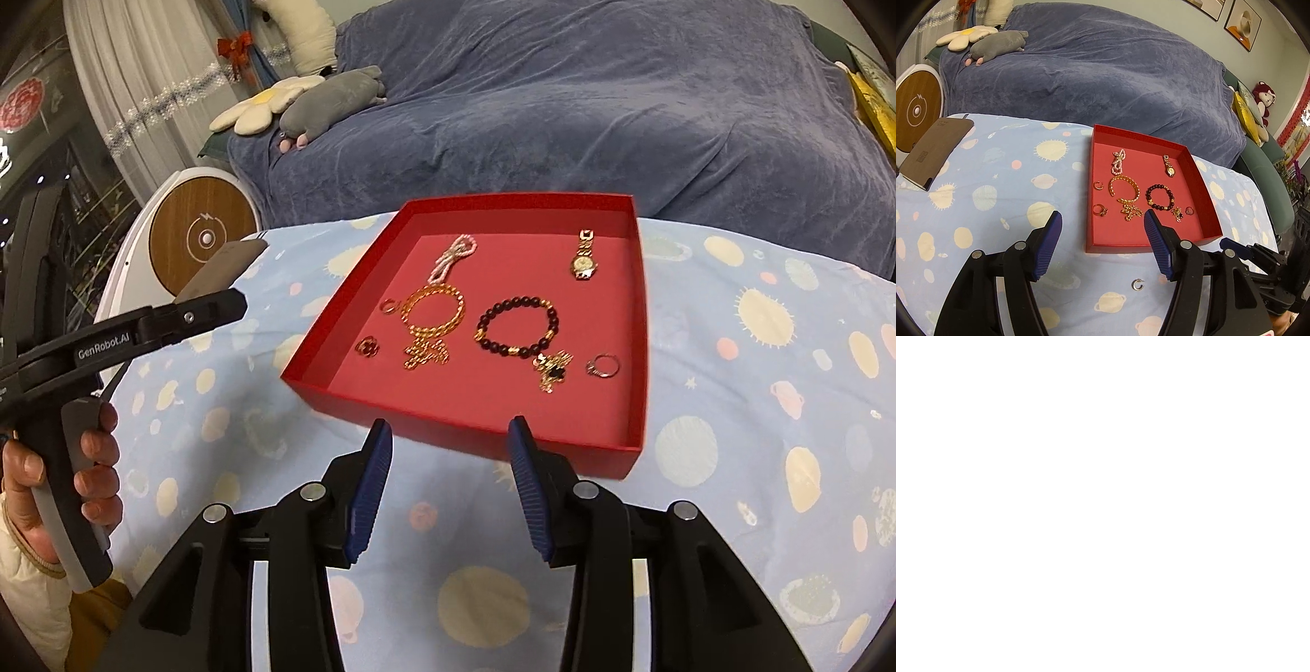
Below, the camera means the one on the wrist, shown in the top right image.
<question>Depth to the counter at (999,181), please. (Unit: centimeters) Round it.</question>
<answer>23</answer>
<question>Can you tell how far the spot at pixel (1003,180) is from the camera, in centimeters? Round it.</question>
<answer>23</answer>
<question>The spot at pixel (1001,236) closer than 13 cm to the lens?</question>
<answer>no</answer>
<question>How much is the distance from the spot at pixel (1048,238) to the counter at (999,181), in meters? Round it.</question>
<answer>0.20</answer>
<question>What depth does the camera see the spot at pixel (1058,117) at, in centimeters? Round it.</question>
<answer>75</answer>
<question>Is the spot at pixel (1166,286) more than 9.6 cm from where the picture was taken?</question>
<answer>yes</answer>
